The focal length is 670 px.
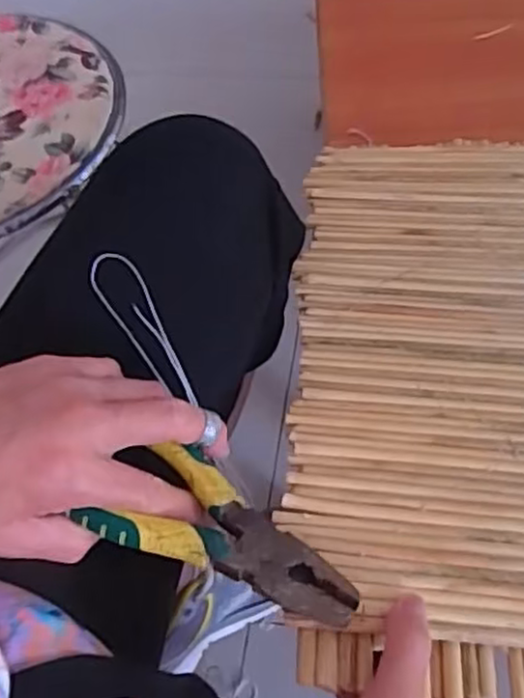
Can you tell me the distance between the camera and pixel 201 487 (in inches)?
13.22

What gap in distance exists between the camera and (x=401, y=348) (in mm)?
438

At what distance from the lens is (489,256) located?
1.629 feet

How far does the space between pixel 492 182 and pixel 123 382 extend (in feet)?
1.218

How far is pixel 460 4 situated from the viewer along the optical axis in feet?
2.442

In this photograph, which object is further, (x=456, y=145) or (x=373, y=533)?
(x=456, y=145)

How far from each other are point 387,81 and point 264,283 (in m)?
0.367

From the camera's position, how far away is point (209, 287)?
44.7 cm

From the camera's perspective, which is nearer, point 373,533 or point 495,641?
point 495,641

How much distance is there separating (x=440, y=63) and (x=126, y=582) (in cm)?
59.2

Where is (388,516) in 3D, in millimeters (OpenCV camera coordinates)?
(67, 89, 349)

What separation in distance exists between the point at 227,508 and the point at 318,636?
0.074 m

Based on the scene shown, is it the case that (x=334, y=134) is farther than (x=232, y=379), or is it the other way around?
(x=334, y=134)

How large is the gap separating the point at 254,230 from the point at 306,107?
28.96 inches

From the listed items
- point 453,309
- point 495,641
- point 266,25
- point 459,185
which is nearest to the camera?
point 495,641

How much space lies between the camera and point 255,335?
1.466 feet

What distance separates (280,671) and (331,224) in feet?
1.407

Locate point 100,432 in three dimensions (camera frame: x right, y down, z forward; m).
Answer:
(-0.071, 0.038, 0.318)

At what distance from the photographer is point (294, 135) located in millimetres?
1114

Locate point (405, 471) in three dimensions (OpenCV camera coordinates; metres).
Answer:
(0.081, 0.069, 0.370)

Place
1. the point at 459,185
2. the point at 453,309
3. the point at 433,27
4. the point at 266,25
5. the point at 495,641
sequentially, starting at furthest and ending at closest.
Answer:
the point at 266,25, the point at 433,27, the point at 459,185, the point at 453,309, the point at 495,641

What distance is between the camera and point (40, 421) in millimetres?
308

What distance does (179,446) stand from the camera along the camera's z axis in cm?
34.4
